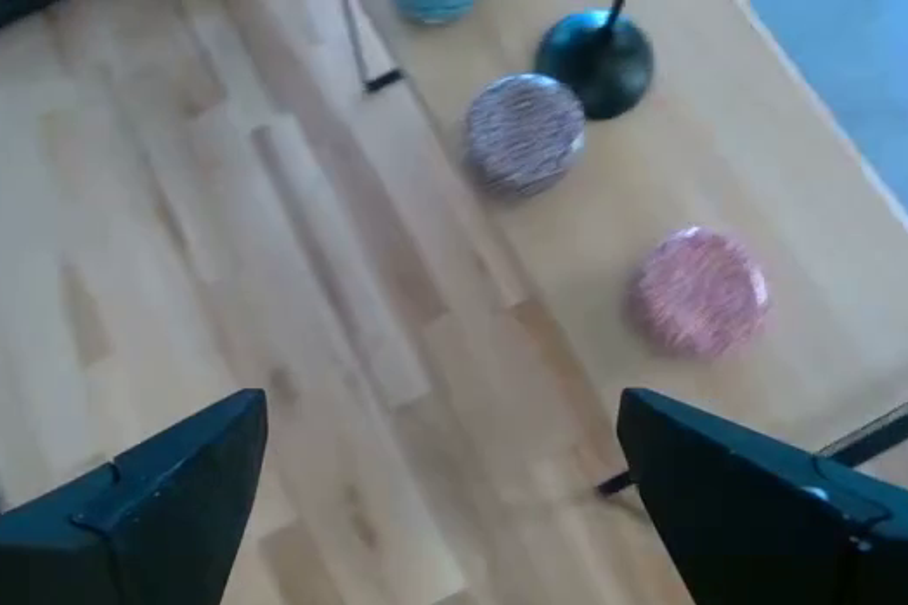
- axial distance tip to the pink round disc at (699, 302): 15 cm
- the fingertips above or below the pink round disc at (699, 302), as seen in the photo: below
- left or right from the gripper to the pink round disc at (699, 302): right
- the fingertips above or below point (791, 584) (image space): above
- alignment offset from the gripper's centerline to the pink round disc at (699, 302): right 13 cm; down 3 cm
